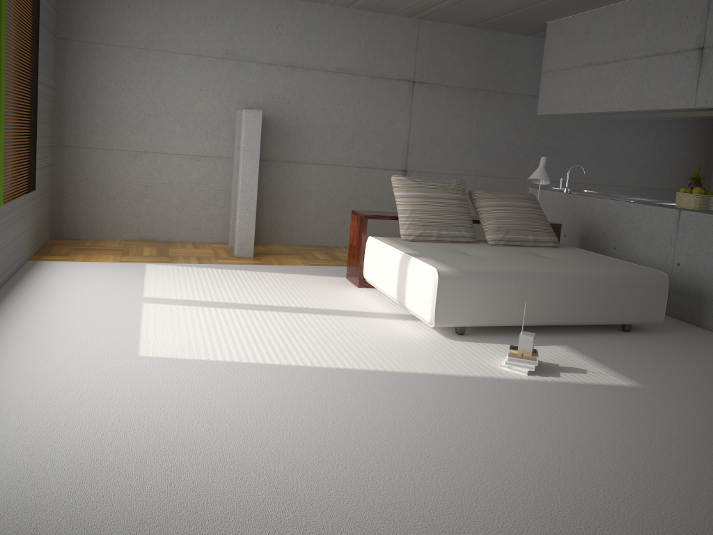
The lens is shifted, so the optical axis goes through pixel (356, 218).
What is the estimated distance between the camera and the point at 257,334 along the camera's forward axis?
169 inches

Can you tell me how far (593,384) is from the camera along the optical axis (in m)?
3.83

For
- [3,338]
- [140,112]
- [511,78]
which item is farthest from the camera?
[511,78]

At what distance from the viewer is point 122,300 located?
4859 mm

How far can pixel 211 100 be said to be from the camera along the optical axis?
7640 millimetres

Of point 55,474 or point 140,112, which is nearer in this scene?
point 55,474

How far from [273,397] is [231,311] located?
1670 mm

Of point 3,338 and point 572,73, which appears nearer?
point 3,338

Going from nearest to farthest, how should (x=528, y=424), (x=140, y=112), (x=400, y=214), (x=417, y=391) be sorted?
(x=528, y=424) → (x=417, y=391) → (x=400, y=214) → (x=140, y=112)

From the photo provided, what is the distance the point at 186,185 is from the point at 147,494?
18.8ft

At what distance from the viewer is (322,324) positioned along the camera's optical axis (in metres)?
4.64

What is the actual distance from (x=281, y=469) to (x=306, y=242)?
5.77 m

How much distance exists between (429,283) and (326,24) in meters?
4.65

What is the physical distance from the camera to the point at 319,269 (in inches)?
265

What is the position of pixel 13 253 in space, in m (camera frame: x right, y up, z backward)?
(-2.97, -0.31, -5.33)

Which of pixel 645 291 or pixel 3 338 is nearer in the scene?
pixel 3 338

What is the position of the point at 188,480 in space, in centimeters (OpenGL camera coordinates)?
(-66, -102, -240)

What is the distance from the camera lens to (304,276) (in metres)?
6.31

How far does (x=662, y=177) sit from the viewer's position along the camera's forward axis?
9.94m

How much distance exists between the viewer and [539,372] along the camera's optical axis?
3.98 m

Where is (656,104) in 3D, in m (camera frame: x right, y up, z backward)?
(2.99, 1.14, -6.13)

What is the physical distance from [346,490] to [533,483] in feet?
2.64

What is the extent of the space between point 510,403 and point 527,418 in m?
0.19
